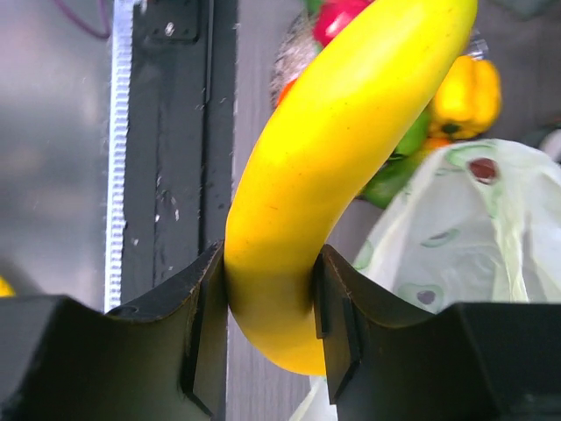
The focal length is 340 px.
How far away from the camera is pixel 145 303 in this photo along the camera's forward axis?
81 millimetres

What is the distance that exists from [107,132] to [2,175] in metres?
0.162

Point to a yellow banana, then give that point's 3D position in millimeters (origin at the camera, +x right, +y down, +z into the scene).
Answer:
[337,167], at (15, -12, 93)

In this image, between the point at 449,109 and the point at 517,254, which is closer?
the point at 517,254

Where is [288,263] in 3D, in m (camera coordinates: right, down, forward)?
(0.002, 0.018, 0.115)

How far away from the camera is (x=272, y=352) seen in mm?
146

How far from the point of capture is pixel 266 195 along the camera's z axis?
0.333ft

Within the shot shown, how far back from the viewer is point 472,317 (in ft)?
0.112

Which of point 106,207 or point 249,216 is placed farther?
point 106,207

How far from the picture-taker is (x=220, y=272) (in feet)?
0.348

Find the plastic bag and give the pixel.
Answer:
(456, 228)

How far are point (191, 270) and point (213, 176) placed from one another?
0.368m

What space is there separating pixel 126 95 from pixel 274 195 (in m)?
0.438

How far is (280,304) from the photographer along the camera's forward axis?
0.418 ft

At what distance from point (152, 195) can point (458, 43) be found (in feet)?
1.413

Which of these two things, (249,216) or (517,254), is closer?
(249,216)

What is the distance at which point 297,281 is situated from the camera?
12.3 centimetres

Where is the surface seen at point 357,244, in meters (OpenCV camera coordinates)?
(0.097, 0.044, 0.441)

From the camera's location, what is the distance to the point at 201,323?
79 millimetres
